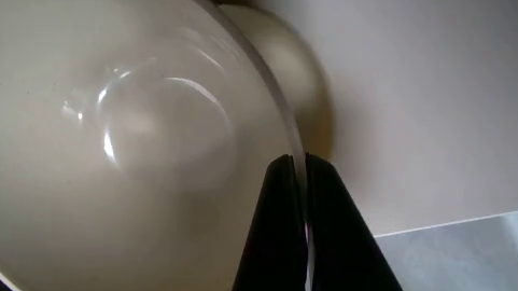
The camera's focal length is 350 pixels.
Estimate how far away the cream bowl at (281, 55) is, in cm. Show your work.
Actual size ~ 9.8 cm
Edge pixels: (253, 7), (334, 143)
Size in pixels = sqrt((334 - 253)**2 + (143 - 7)**2) = 158 px
Distance from the camera = focal length * actual size / size in pixels = 350 * 9.8 / 158 = 21.7 cm
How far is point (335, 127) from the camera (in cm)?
21.0
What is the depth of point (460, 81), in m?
0.187
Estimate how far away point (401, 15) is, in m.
0.196
